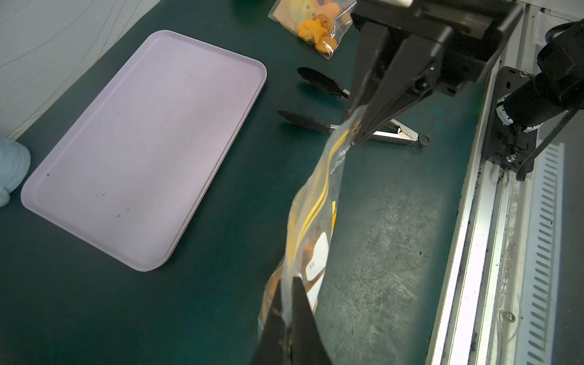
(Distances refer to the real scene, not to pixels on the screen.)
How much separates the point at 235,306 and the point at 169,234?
13.5 centimetres

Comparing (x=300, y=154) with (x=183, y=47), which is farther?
(x=183, y=47)

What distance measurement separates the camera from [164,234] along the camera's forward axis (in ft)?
0.983

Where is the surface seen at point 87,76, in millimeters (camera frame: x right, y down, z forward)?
(-402, -186, 406)

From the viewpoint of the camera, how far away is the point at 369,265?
0.935 ft

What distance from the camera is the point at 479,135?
34.5 centimetres

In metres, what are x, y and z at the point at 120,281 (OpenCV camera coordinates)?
(-0.233, 0.137, 0.283)

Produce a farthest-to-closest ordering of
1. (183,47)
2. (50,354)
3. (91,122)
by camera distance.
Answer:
(183,47)
(91,122)
(50,354)

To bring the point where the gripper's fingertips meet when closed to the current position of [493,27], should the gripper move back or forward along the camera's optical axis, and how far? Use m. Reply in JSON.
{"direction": "forward", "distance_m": 0.029}

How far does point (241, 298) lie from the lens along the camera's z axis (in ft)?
0.899

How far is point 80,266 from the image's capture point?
0.290 metres

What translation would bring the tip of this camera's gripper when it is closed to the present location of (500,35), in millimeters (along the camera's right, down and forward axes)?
(128, -130, 29)

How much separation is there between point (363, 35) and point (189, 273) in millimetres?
329

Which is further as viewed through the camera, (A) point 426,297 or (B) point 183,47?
(B) point 183,47

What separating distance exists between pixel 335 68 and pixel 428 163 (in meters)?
0.233

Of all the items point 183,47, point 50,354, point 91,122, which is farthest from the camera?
point 183,47

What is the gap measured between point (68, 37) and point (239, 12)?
1.061ft

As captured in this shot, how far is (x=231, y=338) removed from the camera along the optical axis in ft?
0.853

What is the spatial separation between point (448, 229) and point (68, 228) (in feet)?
1.847

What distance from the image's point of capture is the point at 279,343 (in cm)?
6.1

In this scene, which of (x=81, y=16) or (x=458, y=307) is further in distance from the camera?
(x=81, y=16)

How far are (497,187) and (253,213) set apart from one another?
38.0cm

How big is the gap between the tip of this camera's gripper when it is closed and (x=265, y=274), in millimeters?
206

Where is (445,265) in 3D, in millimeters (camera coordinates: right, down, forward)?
(217, 116, 284)

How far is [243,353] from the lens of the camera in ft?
0.836

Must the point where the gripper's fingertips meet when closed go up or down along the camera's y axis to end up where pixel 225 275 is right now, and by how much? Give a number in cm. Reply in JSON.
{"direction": "down", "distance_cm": 7.8}

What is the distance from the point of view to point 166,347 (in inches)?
10.16
